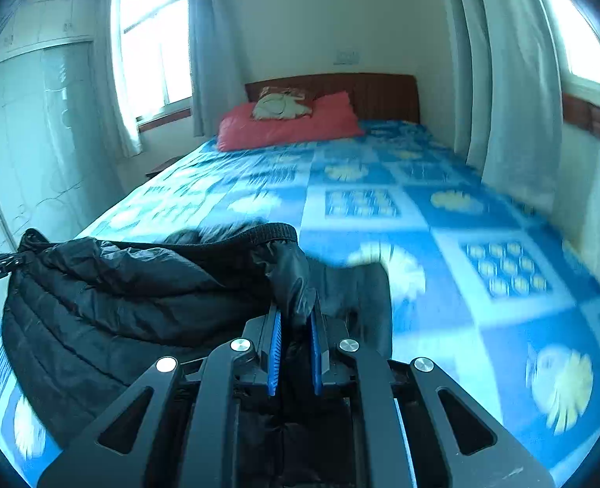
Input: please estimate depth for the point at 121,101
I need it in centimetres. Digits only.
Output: 141.9
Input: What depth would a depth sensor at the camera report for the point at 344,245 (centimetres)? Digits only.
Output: 41.2
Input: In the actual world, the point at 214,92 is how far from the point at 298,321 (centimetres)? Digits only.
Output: 179.4
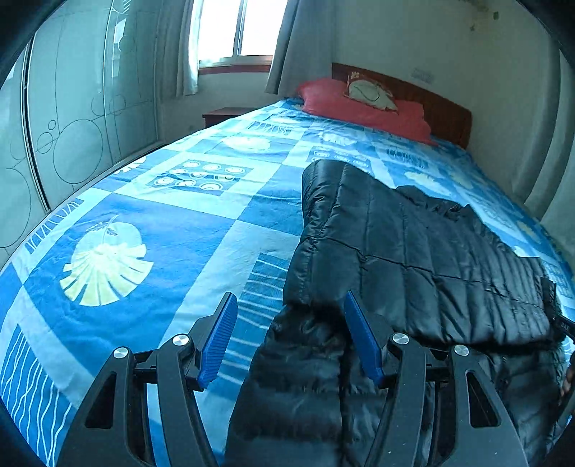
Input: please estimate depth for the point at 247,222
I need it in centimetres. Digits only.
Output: 26.4
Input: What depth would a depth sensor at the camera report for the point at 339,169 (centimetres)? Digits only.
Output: 28.5
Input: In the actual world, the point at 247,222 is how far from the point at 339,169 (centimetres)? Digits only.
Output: 14.2
